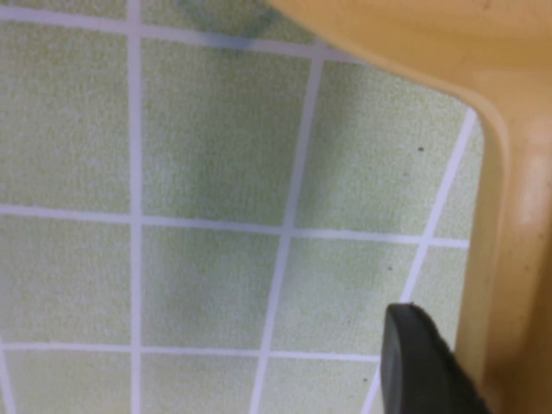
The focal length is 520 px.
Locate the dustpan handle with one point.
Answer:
(517, 260)

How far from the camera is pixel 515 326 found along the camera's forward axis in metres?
0.085
